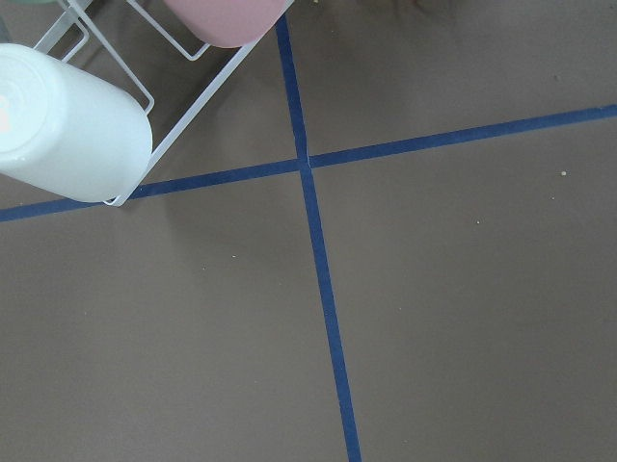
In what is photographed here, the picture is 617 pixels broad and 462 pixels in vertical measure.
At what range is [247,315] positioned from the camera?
356 mm

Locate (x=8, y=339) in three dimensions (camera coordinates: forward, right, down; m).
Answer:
(0.362, -0.244, 0.086)

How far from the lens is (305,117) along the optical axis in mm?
357

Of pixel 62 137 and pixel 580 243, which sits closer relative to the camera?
pixel 62 137

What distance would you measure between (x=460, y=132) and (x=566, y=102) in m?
0.086

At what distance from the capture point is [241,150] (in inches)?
14.11

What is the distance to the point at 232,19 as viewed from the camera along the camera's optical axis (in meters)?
0.279

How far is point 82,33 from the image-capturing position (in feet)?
1.188

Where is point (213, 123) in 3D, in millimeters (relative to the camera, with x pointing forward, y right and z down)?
(359, -76, -88)

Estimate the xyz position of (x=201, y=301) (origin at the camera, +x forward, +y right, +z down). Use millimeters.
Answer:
(357, -86, 54)

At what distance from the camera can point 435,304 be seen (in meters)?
0.351

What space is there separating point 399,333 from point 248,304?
12.1 cm

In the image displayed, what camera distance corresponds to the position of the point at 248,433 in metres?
0.354

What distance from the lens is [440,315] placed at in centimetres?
35.1

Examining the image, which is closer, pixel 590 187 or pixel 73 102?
pixel 73 102

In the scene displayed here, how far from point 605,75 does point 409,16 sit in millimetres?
161

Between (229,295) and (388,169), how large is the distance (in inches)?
6.30

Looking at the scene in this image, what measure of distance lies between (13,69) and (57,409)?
0.912ft

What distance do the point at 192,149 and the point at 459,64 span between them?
22.2 cm

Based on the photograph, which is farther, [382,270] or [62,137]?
[382,270]

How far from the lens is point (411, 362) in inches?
13.81
